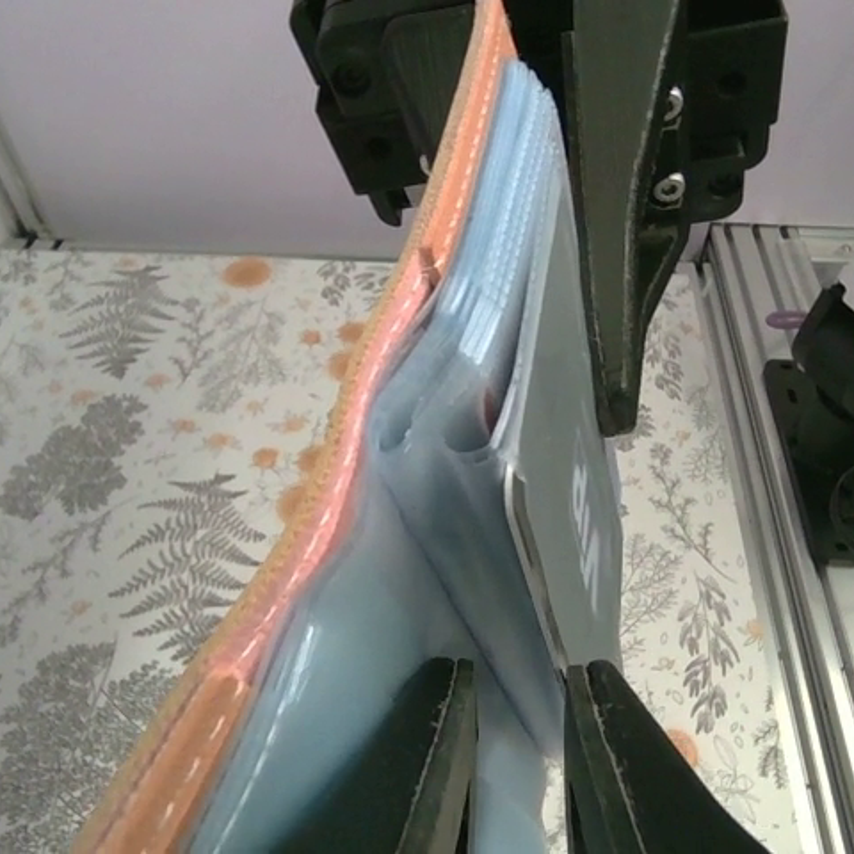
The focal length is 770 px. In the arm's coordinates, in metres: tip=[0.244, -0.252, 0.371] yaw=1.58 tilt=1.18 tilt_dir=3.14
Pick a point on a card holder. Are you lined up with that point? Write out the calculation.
Card holder: at (319, 605)
Where the gripper would land, going straight down: (521, 703)
Gap right in the image ≈ -0.016 m
Gap up in the image ≈ -0.009 m (as if seen from straight overhead; perspective puts the point's pixel above the landing spot)
Image right, in the arm's axes = (cos(yaw), sin(yaw)) = (cos(1.58), sin(1.58)) = (-0.009, 1.000)
Image up, in the arm's axes = (-sin(yaw), cos(yaw)) = (-1.000, -0.009)
Move = gap right * image right + gap up * image up = -0.016 * (-0.009, 1.000) + (-0.009) * (-1.000, -0.009) = (0.009, -0.016) m
Target = tip + move = (0.244, -0.252) + (0.009, -0.016) = (0.253, -0.268) m
Length of the move = sqrt(0.009^2 + (-0.016)^2) = 0.018 m
Lined up (within 0.02 m)? 0.018 < 0.02, so yes
